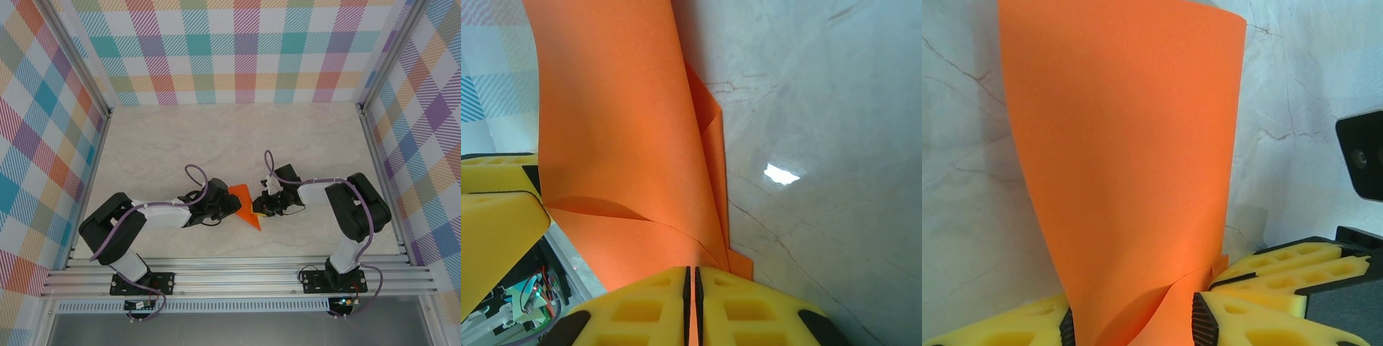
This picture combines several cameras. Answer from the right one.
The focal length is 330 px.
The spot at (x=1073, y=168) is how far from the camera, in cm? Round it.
The depth is 9 centimetres.

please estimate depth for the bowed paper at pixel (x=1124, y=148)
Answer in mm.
Roughly 103 millimetres.

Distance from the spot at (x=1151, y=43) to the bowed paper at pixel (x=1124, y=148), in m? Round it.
Best guess: 0.03 metres.

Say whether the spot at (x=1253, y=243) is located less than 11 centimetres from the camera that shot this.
no

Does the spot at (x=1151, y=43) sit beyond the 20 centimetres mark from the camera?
no

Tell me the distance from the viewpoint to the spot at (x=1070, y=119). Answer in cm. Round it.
It's 9 centimetres away.

